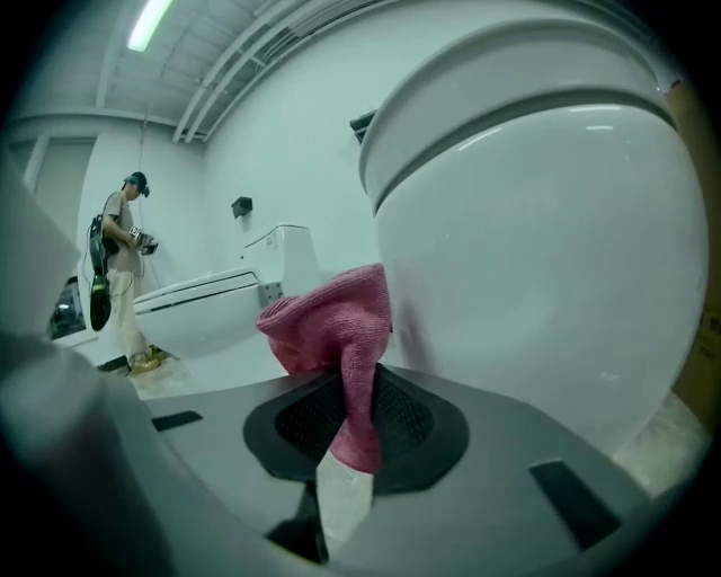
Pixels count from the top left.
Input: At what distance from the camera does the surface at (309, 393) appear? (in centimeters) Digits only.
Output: 6.9
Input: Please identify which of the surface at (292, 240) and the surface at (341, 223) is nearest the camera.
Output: surface at (292, 240)
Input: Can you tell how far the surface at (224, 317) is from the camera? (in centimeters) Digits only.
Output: 41.2
